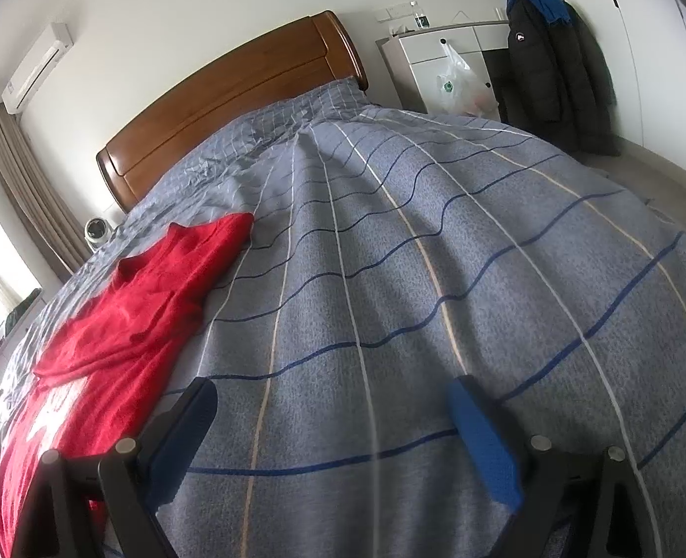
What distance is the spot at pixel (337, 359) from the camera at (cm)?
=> The camera is 13.4 centimeters from the spot at pixel (337, 359).
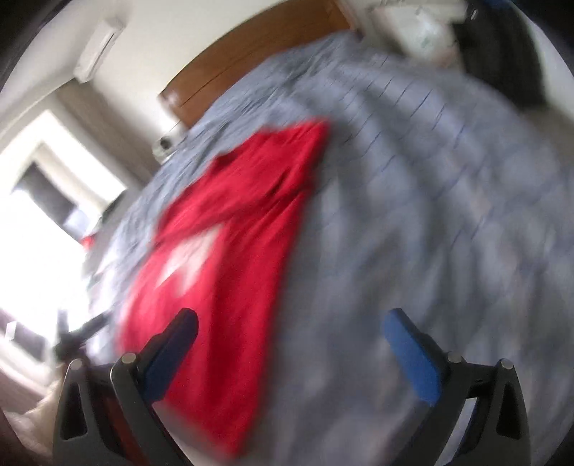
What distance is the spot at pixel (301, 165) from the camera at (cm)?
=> The camera is 26.6 centimeters from the spot at pixel (301, 165).
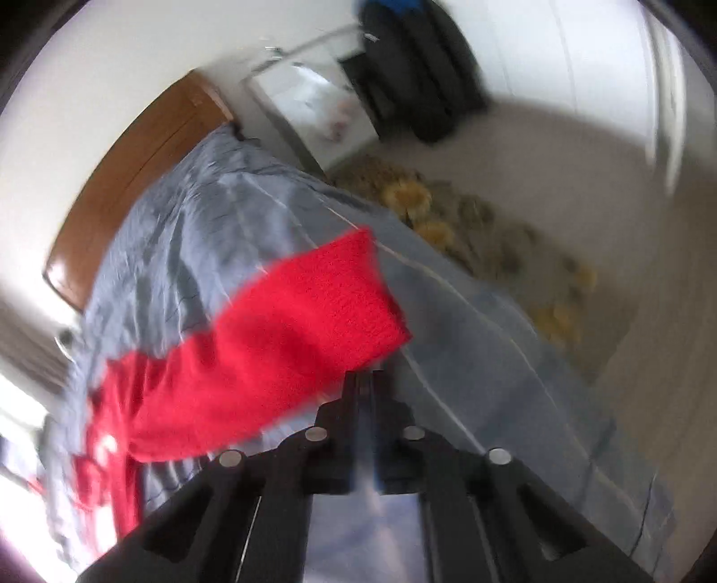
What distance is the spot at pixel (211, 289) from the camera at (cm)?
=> The camera is 24.7 centimeters from the spot at pixel (211, 289).
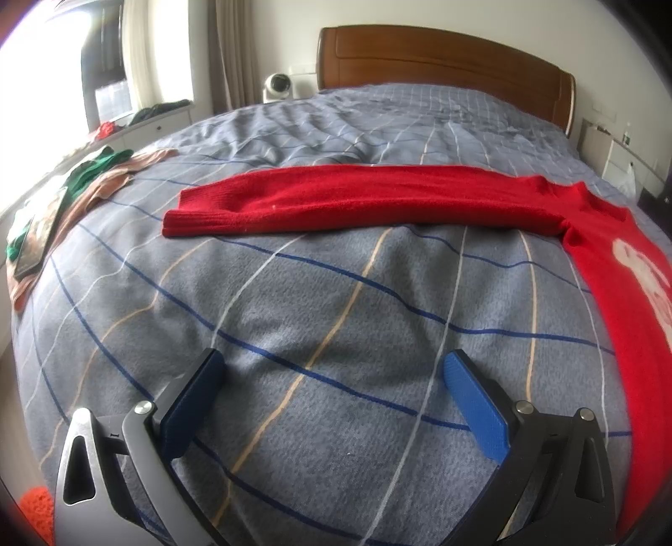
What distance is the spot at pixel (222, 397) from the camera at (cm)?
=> The camera is 8.1 centimeters from the spot at pixel (222, 397).
